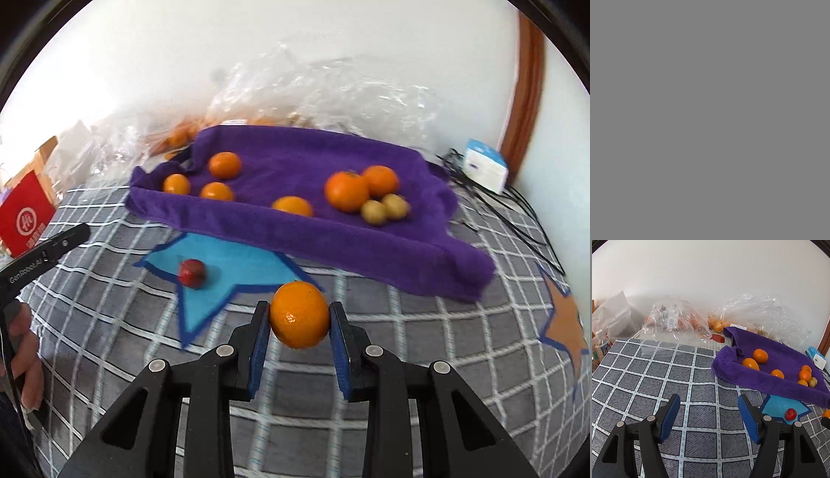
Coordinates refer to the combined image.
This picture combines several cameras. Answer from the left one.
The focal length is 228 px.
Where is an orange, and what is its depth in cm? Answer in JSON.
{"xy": [299, 319], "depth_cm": 10.2}
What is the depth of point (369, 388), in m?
0.063
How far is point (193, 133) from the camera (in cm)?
38.0
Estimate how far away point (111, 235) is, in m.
0.197
